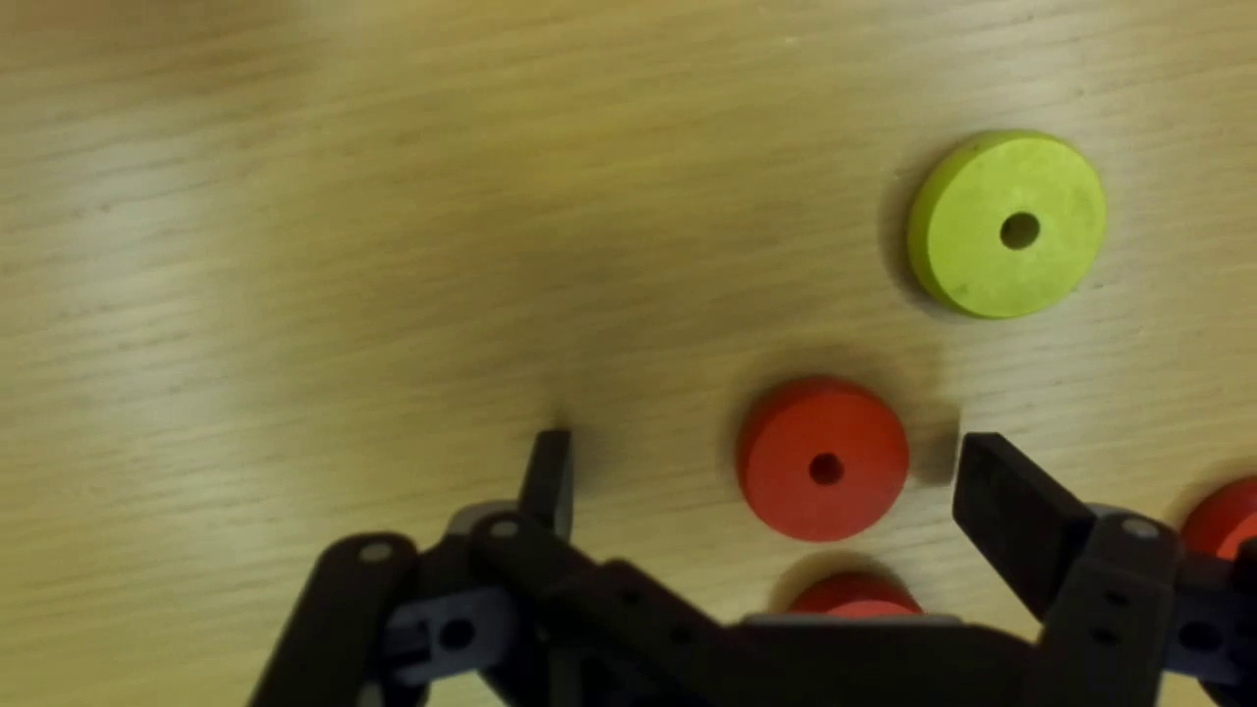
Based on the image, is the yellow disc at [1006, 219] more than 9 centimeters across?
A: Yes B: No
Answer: B
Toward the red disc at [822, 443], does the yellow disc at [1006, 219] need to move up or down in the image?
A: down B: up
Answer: A
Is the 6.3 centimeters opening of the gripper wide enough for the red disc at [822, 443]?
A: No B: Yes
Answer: B
